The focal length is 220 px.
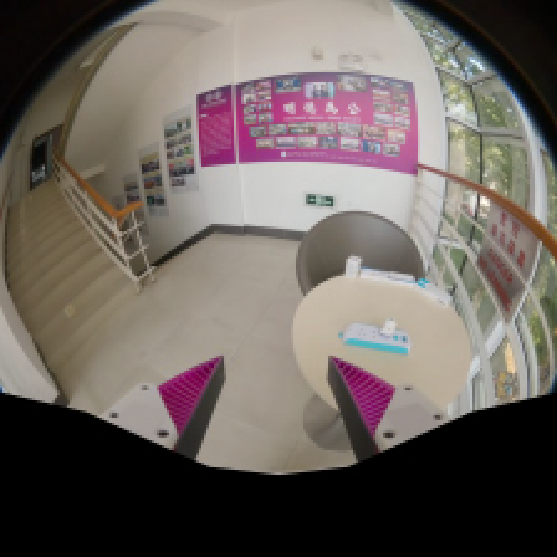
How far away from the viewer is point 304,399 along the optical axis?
46.05 inches

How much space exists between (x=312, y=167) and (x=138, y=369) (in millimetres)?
2649

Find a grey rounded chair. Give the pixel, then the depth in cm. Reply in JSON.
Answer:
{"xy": [356, 242], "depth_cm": 133.6}

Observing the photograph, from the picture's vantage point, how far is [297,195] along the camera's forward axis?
8.414 feet

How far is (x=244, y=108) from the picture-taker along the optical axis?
6.772 ft

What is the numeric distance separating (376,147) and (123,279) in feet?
10.387

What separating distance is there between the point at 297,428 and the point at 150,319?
5.063 ft

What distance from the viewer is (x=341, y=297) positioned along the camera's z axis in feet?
2.310

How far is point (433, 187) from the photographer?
5.959 ft

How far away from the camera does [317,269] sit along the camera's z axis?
1.300 metres

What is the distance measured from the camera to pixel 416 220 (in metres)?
2.014

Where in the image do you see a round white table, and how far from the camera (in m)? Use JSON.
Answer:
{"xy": [349, 299], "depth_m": 0.691}

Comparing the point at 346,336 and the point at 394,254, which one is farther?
the point at 394,254

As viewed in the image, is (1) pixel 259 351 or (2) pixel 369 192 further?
(2) pixel 369 192

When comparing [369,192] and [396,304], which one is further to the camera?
[369,192]

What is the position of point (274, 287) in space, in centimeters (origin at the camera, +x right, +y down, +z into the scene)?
(-3.9, 9.1, 210.1)

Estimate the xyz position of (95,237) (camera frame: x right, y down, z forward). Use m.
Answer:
(-2.250, -0.494, 1.903)

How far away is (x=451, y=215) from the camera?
6.576 ft

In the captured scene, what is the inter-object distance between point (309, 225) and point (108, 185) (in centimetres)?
505.4

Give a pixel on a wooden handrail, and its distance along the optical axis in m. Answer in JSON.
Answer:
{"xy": [105, 202], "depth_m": 1.518}
